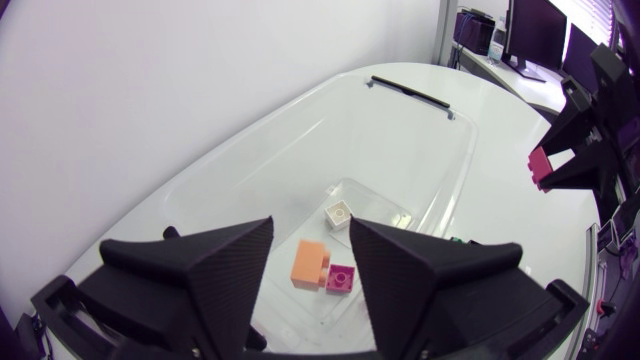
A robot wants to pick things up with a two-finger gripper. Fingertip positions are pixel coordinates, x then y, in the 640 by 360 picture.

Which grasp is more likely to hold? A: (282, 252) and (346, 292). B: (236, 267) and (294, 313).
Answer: A

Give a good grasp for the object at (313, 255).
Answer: [[286, 268], [342, 278]]

